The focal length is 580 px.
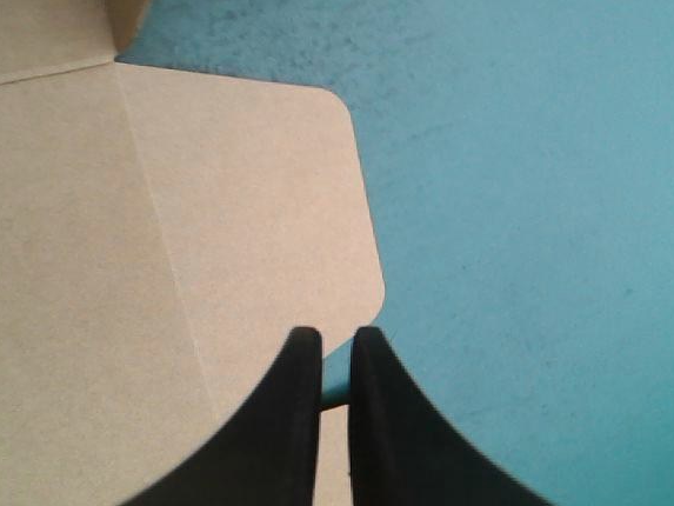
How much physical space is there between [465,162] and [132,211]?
0.531 feet

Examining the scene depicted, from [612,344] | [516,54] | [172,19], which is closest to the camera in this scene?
[172,19]

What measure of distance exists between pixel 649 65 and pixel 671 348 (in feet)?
0.574

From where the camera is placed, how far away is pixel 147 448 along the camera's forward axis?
268 mm

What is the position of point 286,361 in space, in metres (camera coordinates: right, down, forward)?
(-0.009, 0.019, 0.101)

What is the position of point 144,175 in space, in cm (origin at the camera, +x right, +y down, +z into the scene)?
(-8.1, -3.2, 24.2)

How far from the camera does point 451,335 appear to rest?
315mm

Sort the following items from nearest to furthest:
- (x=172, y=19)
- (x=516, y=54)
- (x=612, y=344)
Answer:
(x=172, y=19) < (x=516, y=54) < (x=612, y=344)

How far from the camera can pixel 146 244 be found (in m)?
0.248

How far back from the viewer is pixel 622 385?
1.199 ft

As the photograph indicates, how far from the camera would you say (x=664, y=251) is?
351 millimetres

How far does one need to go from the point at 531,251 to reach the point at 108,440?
229 millimetres

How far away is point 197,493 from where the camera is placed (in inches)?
2.58

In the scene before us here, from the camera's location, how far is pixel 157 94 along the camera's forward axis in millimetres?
237

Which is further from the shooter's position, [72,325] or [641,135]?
[641,135]

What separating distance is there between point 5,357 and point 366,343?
191 mm

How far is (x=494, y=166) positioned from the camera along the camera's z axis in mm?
300

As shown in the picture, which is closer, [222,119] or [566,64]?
[222,119]

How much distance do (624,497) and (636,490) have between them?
0.011 metres

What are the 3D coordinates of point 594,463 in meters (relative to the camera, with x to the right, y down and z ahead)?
(0.158, 0.128, 0.371)

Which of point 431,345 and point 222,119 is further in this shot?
point 431,345

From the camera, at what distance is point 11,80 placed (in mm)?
216

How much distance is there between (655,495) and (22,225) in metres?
0.408
